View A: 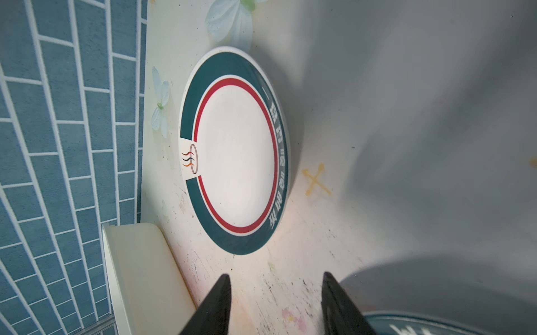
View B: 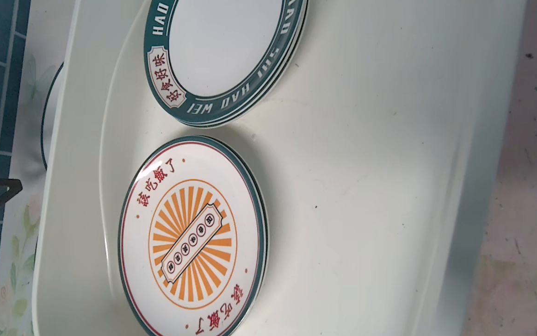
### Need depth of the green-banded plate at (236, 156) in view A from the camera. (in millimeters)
197 mm

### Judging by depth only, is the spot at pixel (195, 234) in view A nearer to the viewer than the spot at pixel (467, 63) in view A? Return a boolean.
false

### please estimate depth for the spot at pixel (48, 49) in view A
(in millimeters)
284 mm

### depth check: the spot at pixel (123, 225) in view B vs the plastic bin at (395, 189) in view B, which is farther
the spot at pixel (123, 225) in view B

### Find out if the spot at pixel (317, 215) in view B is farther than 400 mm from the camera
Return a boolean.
false

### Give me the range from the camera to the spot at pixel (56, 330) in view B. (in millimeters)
267 mm

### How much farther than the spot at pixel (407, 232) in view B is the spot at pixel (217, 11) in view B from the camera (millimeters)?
86 mm

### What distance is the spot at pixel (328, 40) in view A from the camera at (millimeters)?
116 mm

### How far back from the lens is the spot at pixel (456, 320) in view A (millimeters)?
90 mm

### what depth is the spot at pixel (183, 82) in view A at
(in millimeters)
257 mm

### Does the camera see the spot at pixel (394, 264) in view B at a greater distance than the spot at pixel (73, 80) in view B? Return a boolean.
false

